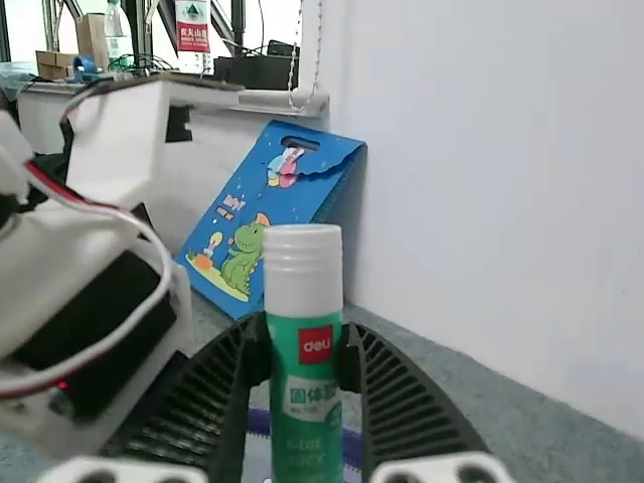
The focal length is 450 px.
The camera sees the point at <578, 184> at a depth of 38.9 cm.
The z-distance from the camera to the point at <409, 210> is 51.8 cm.
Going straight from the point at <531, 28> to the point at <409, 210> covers 21.1 cm.
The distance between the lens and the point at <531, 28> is 39.9 cm.
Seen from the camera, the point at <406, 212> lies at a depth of 52.1 cm.
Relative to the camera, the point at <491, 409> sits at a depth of 41.3 cm.
